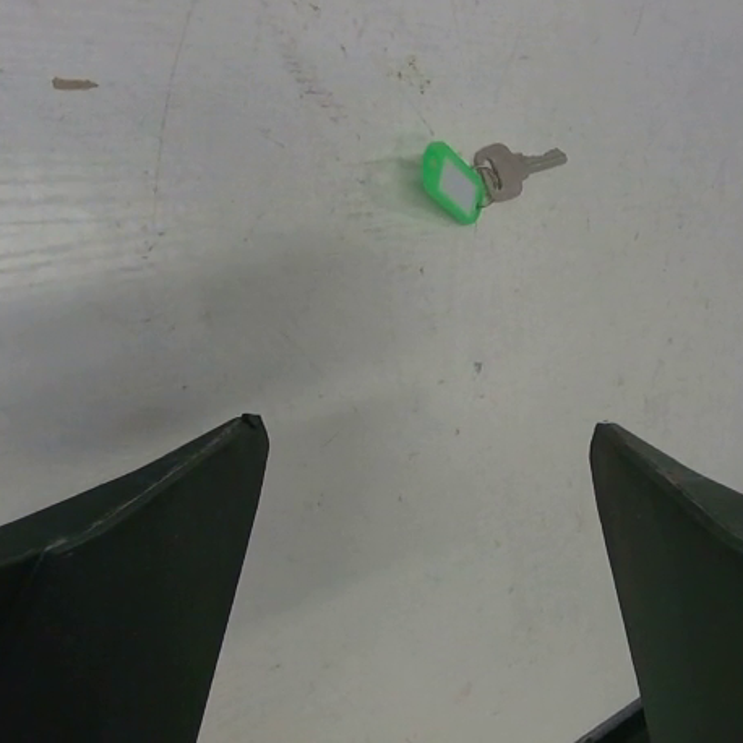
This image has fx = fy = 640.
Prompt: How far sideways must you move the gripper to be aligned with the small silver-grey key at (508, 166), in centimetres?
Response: right by 3.1 centimetres

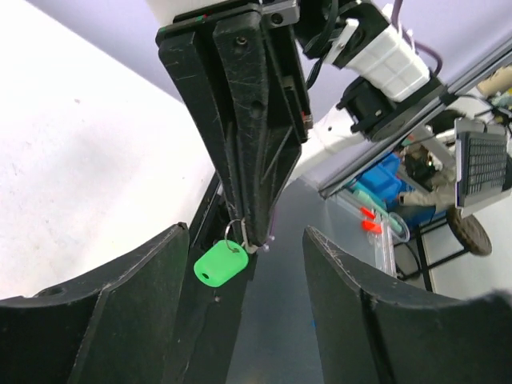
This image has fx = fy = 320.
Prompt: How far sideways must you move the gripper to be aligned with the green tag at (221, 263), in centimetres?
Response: left by 1.4 centimetres

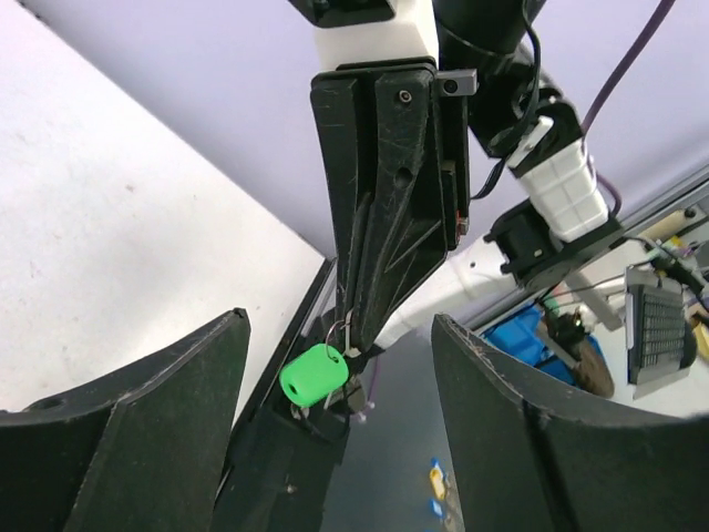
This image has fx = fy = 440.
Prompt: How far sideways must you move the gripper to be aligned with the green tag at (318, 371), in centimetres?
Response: left by 1.0 centimetres

